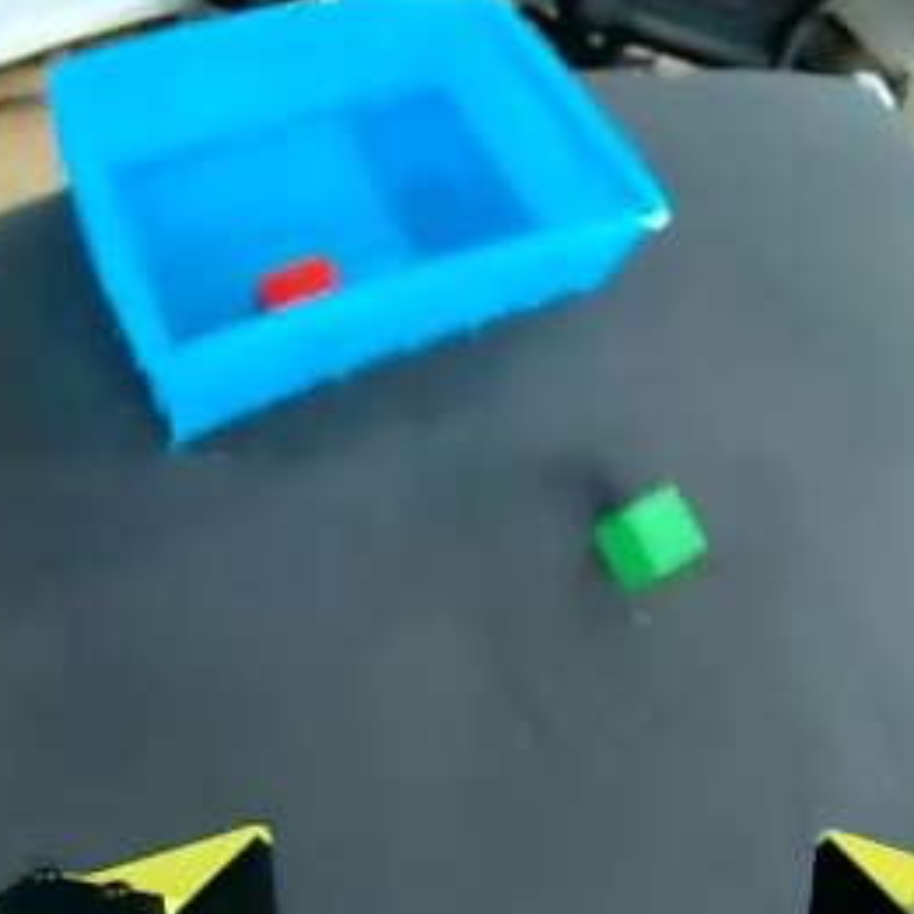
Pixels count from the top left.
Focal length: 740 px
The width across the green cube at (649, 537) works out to 1.7 inches.
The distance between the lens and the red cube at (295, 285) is 10.3 inches.
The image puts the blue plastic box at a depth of 10.8 inches.
